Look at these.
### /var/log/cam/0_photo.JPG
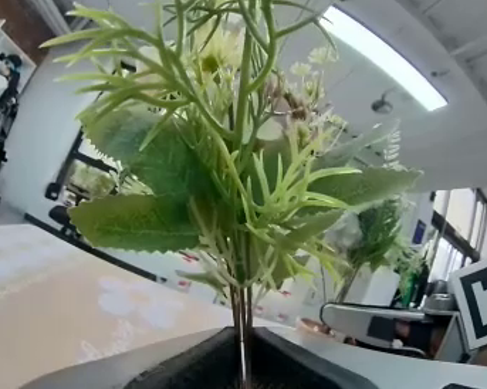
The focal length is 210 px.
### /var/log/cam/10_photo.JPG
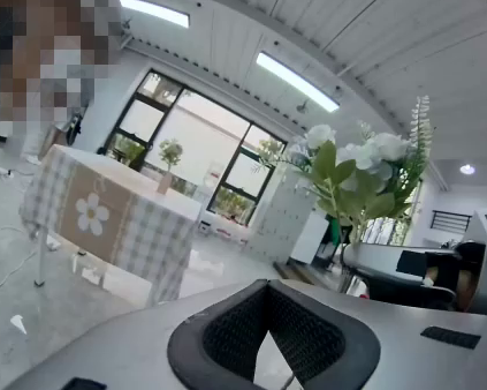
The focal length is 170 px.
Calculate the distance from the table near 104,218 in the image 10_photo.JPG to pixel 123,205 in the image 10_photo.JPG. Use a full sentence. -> Measured point to point, the table near 104,218 in the image 10_photo.JPG and pixel 123,205 in the image 10_photo.JPG are 0.12 metres apart.
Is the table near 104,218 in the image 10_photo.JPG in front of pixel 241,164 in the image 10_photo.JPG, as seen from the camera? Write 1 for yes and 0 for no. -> 1
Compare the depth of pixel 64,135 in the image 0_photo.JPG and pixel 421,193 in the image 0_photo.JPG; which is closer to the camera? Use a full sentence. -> Between pixel 64,135 in the image 0_photo.JPG and pixel 421,193 in the image 0_photo.JPG, the one more in the foreground is pixel 64,135 in the image 0_photo.JPG.
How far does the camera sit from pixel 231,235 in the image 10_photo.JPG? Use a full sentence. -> Looking through the camera, pixel 231,235 in the image 10_photo.JPG is about 3.25 metres away.
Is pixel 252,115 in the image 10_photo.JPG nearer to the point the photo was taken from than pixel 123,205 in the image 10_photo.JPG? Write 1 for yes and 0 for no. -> 0
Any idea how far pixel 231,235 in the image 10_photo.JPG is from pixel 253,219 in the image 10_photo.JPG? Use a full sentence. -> From pixel 231,235 in the image 10_photo.JPG to pixel 253,219 in the image 10_photo.JPG it is 0.74 metres.
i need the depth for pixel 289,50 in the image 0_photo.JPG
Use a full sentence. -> In camera coordinates, pixel 289,50 in the image 0_photo.JPG has a depth of 2.08 metres.
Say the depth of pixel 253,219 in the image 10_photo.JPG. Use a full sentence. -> The camera's distance to pixel 253,219 in the image 10_photo.JPG comes out to 3.77 metres.
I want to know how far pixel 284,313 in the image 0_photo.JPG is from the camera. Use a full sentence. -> The z-distance from the camera to pixel 284,313 in the image 0_photo.JPG is 2.34 metres.
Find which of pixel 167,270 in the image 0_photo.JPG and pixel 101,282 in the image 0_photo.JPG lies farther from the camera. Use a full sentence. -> Comparing pixel 167,270 in the image 0_photo.JPG with pixel 101,282 in the image 0_photo.JPG, the object at greater depth is pixel 167,270 in the image 0_photo.JPG.
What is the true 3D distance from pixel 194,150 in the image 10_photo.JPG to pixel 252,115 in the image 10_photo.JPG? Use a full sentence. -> The actual distance between pixel 194,150 in the image 10_photo.JPG and pixel 252,115 in the image 10_photo.JPG is close to 1.46 metres.
